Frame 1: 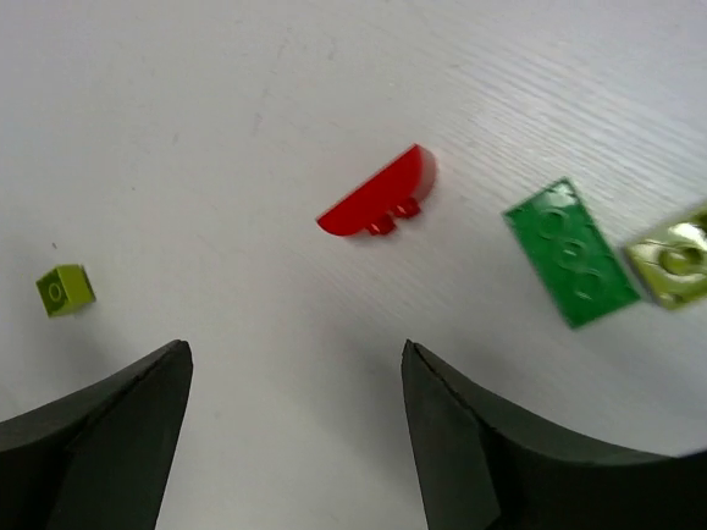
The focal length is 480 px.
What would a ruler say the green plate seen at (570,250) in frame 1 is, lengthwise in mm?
I'd guess 63 mm.
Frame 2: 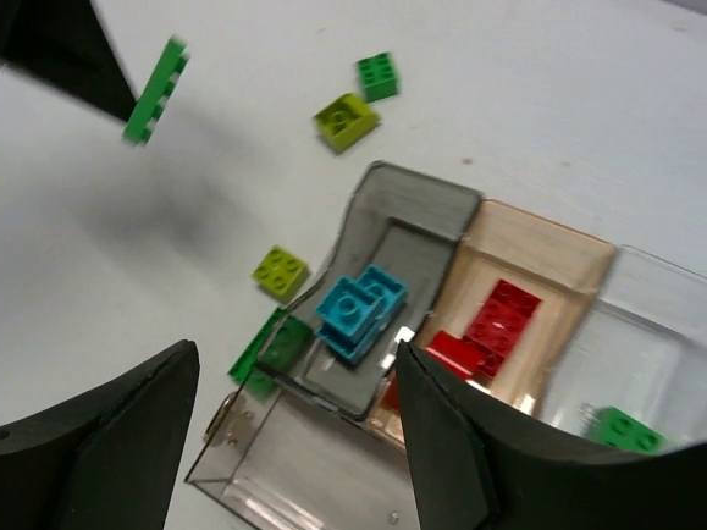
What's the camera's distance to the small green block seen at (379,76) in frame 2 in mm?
The depth is 407 mm.
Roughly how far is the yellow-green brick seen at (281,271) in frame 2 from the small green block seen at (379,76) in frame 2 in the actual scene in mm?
Best guess: 193 mm.
